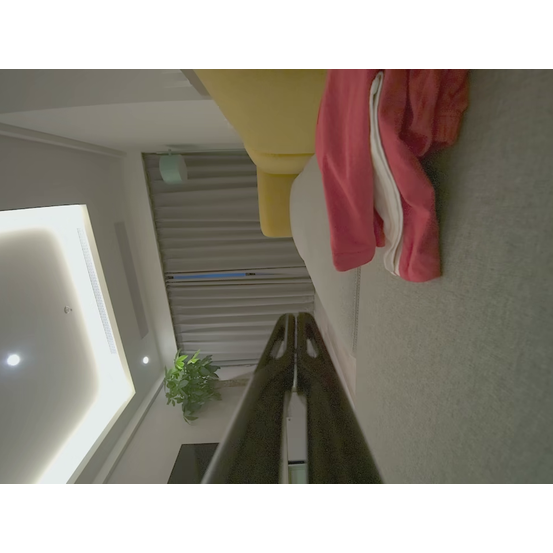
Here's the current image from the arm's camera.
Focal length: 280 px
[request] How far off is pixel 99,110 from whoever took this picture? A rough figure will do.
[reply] 6 ft
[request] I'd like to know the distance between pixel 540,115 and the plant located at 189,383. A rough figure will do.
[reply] 12 ft
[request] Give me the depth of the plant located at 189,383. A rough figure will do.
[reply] 11 ft
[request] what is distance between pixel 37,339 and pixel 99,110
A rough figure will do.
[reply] 6 ft
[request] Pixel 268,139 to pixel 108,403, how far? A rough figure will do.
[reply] 11 ft
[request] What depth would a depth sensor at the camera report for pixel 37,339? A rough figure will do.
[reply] 8 ft
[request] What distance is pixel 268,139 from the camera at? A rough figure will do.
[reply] 4 ft
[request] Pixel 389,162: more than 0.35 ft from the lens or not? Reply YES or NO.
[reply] YES
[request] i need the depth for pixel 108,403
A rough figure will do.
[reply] 10 ft
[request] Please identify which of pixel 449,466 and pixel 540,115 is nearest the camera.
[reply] pixel 540,115
